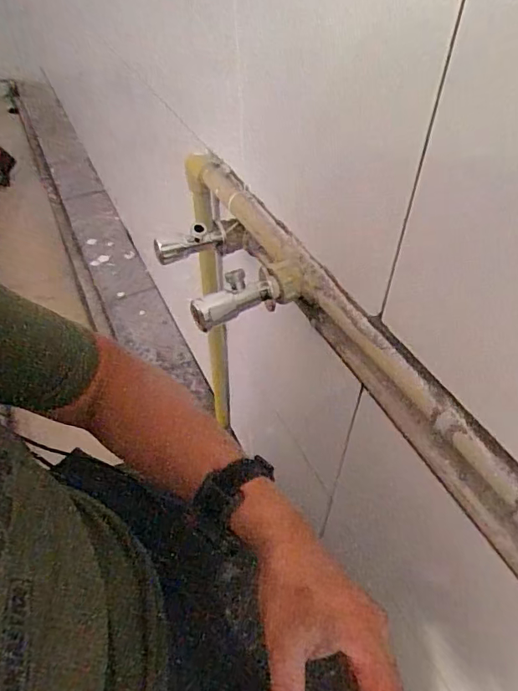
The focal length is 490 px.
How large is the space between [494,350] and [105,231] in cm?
131.9

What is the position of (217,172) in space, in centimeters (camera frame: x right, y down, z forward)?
(-5.2, -21.7, 61.8)

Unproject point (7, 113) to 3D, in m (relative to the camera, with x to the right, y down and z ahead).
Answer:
(-1.206, -1.117, 2.378)

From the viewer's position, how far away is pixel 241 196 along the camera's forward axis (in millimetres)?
573

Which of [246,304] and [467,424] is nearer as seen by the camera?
[467,424]

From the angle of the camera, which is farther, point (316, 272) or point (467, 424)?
point (316, 272)

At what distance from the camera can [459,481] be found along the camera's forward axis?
37.2cm

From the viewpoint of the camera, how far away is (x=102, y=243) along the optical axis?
145.3 cm

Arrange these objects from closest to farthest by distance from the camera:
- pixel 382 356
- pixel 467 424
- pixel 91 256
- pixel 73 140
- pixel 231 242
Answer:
pixel 467 424
pixel 382 356
pixel 231 242
pixel 91 256
pixel 73 140

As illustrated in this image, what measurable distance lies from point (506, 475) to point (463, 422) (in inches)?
1.73

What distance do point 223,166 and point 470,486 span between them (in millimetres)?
467

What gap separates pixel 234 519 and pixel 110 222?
1.383m

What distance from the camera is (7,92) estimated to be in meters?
2.334

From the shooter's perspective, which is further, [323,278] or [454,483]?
[323,278]

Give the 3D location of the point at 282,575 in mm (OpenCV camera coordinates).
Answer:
(16, 153, 330)

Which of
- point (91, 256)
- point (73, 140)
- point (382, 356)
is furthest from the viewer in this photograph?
point (73, 140)

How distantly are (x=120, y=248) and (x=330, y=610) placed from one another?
1.294 m

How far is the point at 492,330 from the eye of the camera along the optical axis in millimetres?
521

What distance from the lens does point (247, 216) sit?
56.1cm

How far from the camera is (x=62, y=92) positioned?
231.1 cm

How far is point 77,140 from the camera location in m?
2.291

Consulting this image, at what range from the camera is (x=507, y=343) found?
1.678 feet

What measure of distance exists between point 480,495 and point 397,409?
0.097m
